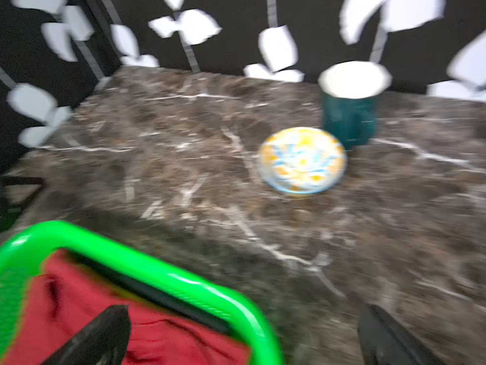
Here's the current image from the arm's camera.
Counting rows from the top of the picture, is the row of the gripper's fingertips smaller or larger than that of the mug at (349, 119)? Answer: larger
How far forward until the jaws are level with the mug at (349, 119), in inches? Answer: 10.9in
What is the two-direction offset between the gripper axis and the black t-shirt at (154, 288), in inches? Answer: 3.7in left, 5.0in down
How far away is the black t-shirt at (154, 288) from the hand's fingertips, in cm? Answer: 19.6cm
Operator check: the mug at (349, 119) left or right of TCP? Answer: right
